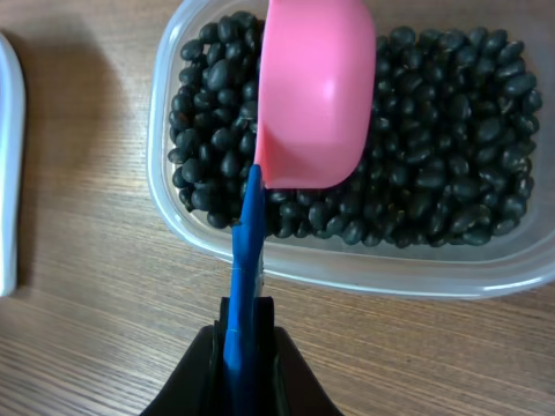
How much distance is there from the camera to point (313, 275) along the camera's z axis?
13.7 centimetres

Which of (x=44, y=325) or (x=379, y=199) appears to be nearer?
(x=379, y=199)

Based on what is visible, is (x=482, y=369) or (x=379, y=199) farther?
(x=482, y=369)

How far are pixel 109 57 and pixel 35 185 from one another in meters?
0.12

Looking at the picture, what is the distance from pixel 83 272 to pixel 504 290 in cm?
25.3

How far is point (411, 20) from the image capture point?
0.19 meters

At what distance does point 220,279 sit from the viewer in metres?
0.23

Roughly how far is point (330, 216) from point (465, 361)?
0.10m

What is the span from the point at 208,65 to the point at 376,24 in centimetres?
9.8

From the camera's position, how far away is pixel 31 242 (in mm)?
277

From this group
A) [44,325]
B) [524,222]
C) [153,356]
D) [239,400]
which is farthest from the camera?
[44,325]

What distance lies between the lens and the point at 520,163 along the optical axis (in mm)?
147

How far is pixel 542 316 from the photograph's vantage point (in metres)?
0.17

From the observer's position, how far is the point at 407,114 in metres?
0.17

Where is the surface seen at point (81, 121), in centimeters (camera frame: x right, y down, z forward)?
(-14.4, -6.3, 26.3)

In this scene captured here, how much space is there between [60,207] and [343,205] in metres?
0.22

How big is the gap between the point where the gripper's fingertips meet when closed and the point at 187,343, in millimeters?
153

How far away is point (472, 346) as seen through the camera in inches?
7.17

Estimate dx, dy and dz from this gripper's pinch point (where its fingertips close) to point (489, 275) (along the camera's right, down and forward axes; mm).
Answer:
(71, -15, 21)

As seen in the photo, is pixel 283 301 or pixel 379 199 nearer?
pixel 379 199

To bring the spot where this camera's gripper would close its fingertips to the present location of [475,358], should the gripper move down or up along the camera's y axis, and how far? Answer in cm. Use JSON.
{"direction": "down", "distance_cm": 3.5}

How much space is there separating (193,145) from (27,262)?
0.22 meters

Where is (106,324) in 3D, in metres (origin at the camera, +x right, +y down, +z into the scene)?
(-0.119, 0.081, 0.252)

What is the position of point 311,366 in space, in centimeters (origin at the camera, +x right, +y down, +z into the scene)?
(1.8, 8.6, 20.5)

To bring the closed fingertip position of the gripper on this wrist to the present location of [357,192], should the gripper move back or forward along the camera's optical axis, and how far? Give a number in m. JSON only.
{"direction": "forward", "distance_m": 0.067}

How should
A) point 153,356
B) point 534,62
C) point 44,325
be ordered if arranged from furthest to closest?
point 44,325 → point 153,356 → point 534,62

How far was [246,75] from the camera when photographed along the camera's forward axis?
0.15 meters
